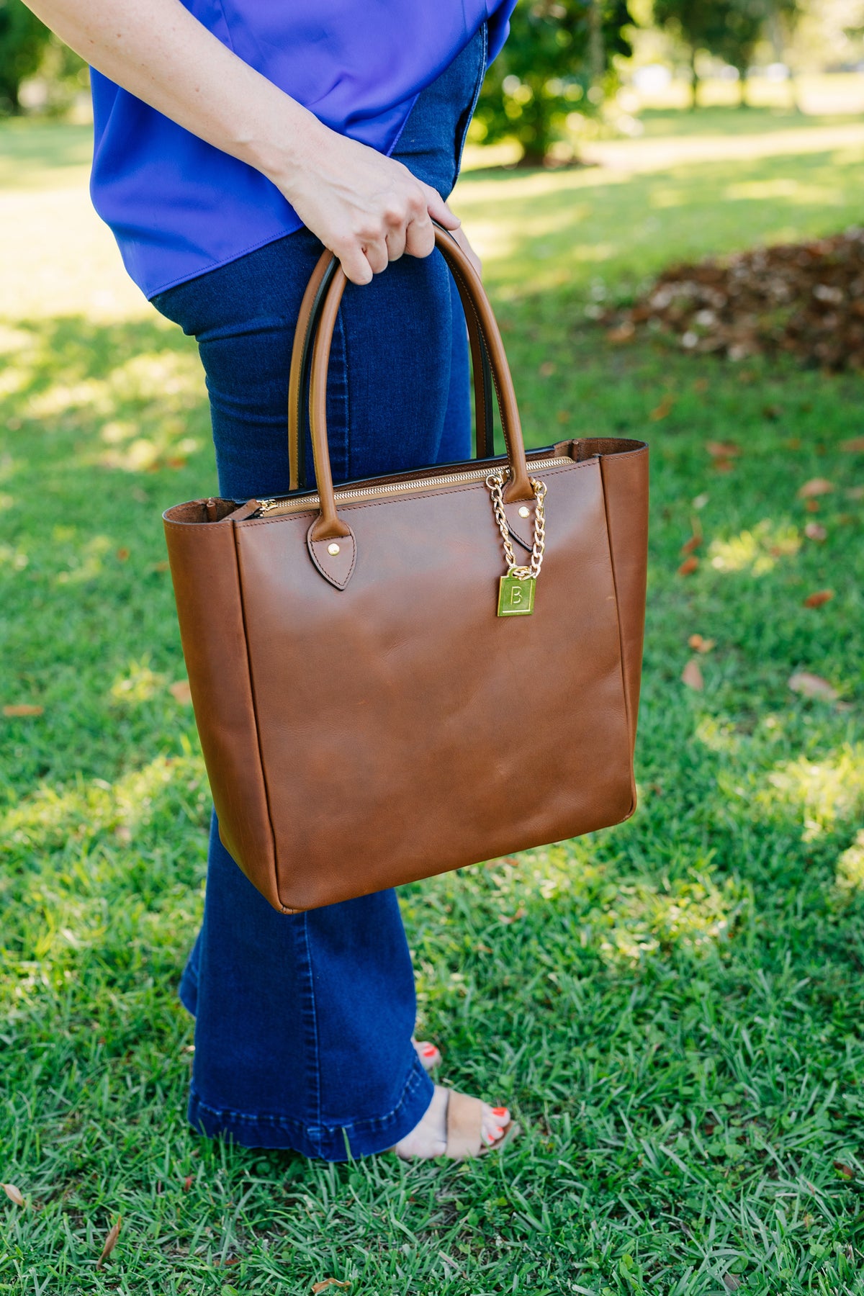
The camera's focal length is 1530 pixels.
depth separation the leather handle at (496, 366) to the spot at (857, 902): 52.9 cm
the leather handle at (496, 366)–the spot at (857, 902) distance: 84.6 cm
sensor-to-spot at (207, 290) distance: 116.3 cm
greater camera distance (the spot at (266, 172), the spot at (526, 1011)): The spot at (526, 1011)
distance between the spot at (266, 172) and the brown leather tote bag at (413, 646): 36.5 cm
